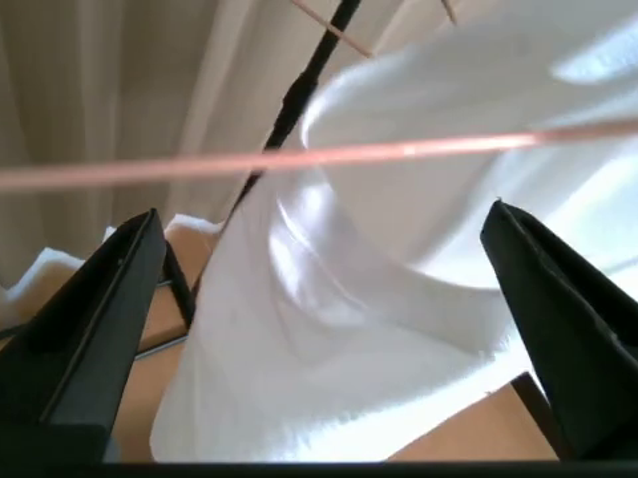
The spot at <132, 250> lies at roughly 5.0 inches from the camera.
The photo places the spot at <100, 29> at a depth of 22.3 inches.
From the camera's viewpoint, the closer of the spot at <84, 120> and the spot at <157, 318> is the spot at <84, 120>.
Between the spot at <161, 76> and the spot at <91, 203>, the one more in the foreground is the spot at <161, 76>.
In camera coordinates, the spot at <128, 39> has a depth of 23.6 inches.
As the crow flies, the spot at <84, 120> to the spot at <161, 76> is 5.8 inches.
